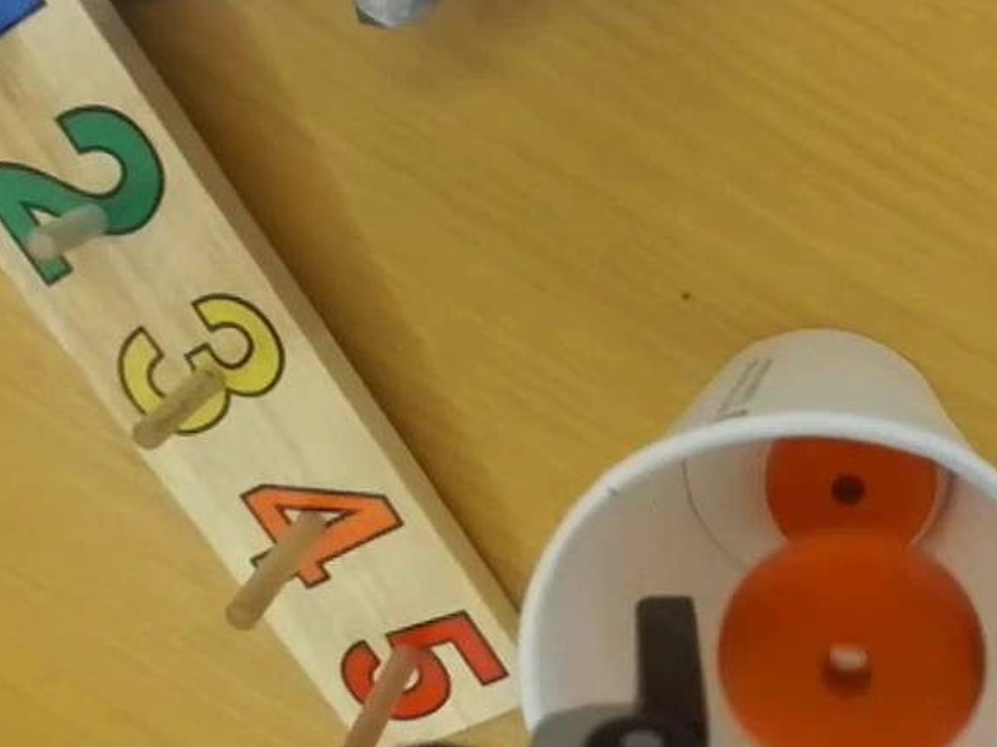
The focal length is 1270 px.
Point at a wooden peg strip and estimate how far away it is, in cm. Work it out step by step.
Pixel: (168, 290)
Endpoints: (91, 387), (279, 257)
Size in the image = sqrt((279 - 91)^2 + (387 - 257)^2) = 229 px
Actual size ≈ 5.3 cm
Distance = focal length * actual size / size in the image = 1270 * 5.3 / 229 = 29.4 cm
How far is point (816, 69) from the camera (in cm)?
25.9
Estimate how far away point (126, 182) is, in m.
0.263
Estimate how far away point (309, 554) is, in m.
0.288
